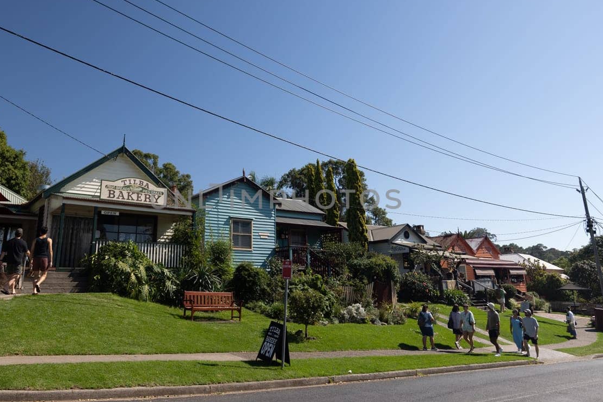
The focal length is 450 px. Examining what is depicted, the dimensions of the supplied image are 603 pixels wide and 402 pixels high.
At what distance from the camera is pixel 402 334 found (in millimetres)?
18185

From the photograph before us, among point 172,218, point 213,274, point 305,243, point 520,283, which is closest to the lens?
point 213,274

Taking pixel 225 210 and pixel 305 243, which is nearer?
pixel 225 210

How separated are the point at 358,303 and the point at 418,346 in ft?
18.5

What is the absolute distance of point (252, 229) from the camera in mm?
24393

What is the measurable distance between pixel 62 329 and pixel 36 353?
176 cm

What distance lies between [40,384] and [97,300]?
7.50 meters

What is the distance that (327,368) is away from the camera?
36.1ft

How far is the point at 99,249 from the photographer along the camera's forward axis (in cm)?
1732

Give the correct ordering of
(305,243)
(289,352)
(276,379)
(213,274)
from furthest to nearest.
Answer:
(305,243) > (213,274) > (289,352) > (276,379)

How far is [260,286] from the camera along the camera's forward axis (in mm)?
19117

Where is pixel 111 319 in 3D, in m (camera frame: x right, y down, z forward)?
(-5.38, 3.35, 12.39)

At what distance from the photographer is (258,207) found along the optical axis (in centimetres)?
2496

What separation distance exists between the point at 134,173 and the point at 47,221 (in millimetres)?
4659

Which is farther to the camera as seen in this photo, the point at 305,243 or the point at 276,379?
the point at 305,243

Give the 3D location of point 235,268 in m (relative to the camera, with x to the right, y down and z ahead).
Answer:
(-2.86, 2.94, 19.18)

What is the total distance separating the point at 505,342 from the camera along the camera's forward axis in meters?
20.7

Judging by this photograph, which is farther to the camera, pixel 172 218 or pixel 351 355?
pixel 172 218

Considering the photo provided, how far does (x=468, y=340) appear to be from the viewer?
16810mm

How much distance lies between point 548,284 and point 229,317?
40.5 m

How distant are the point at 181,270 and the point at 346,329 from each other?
7.30 meters

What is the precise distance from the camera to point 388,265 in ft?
83.9

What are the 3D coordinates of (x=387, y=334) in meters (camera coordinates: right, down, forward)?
(3.26, 5.13, 17.42)
